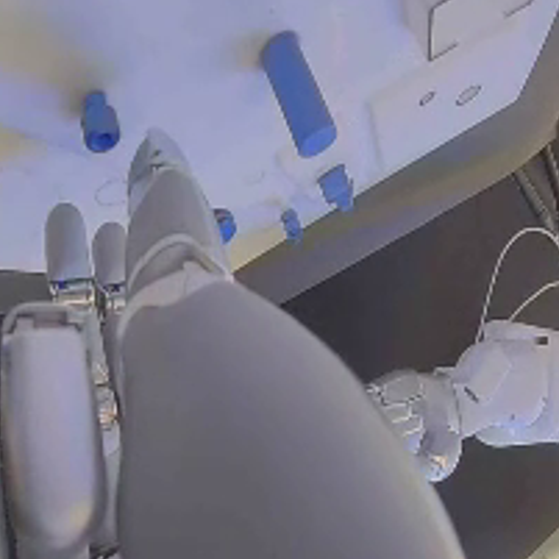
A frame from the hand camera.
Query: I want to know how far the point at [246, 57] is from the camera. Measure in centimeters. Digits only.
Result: 15.3
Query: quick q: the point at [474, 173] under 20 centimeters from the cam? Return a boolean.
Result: false
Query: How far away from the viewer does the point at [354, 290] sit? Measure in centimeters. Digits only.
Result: 83.8
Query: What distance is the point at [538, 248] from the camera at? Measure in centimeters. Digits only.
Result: 72.6
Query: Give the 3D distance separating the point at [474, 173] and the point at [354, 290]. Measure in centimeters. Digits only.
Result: 35.6
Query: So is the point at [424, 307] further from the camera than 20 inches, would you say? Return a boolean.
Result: true
